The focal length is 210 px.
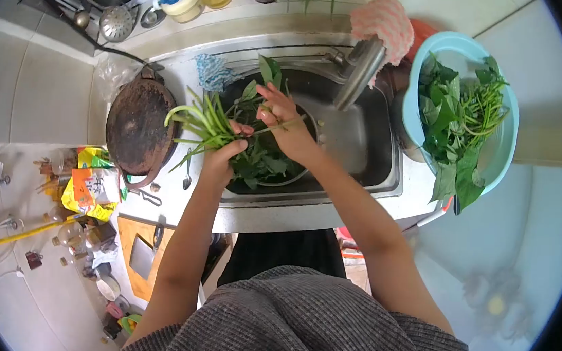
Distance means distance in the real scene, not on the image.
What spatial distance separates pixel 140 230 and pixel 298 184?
55.0 cm

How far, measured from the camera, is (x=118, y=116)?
447mm

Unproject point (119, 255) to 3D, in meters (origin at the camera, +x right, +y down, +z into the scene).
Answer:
(-0.642, 0.338, 0.607)

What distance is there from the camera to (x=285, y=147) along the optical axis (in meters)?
0.334

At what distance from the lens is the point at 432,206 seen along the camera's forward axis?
552mm

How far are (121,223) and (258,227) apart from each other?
51.1 centimetres

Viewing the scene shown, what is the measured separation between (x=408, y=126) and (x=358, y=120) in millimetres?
438

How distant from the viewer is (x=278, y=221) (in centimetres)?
57.9

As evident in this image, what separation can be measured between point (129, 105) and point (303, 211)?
22.73 inches

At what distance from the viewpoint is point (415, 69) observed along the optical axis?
0.833ft

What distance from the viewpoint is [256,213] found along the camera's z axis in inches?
22.81

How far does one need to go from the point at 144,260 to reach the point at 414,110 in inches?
33.76

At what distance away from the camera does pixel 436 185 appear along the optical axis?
0.885 feet

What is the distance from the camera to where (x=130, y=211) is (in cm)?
59.3

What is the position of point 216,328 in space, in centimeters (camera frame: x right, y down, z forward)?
(-6.9, 17.4, 18.0)

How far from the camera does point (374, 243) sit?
11.03 inches

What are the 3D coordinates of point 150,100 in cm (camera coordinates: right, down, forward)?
(-34.9, -19.9, 45.1)
